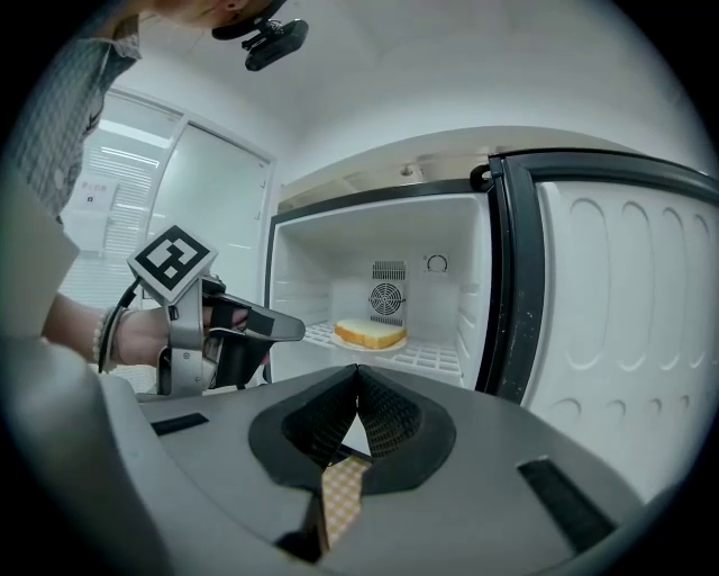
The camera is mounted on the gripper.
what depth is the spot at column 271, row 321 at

Maybe 16.6 centimeters.

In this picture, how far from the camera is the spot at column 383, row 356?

That's 27.2 centimeters.

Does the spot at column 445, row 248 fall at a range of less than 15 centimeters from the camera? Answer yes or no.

No.

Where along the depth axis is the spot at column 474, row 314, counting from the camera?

It's roughly 19.0 centimeters from the lens.

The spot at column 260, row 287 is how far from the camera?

Depth: 141.3 centimeters.

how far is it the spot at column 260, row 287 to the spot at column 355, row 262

They're about 128.4 centimeters apart.

